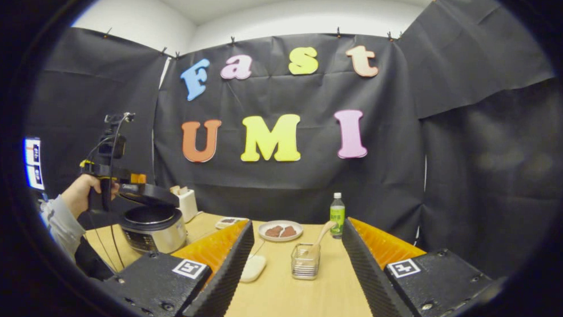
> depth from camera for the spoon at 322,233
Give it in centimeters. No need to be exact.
around 51cm
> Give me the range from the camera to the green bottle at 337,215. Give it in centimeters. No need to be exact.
around 70cm
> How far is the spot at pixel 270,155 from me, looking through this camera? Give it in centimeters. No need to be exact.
around 107cm
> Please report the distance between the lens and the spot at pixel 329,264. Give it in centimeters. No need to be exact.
around 50cm
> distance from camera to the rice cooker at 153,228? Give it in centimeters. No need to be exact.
around 43cm
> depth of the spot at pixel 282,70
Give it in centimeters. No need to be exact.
around 107cm
